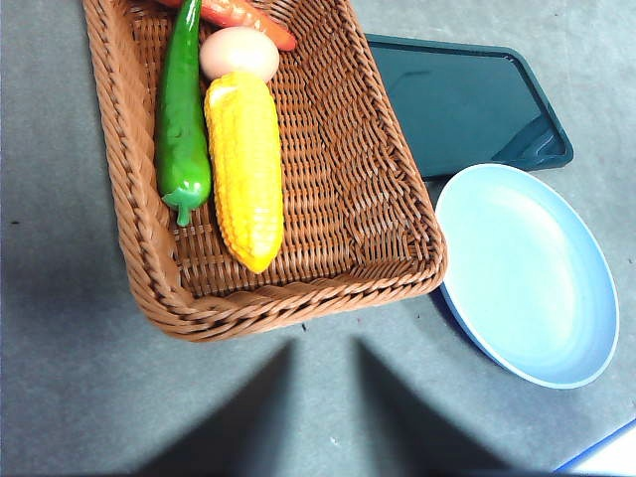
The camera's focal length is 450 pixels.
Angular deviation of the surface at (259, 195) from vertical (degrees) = 81°
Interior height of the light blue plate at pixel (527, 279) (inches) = 1.1 in
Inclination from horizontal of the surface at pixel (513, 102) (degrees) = 0°
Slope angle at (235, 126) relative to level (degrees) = 29°
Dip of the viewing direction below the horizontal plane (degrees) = 56°
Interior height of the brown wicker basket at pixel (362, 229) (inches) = 2.2 in
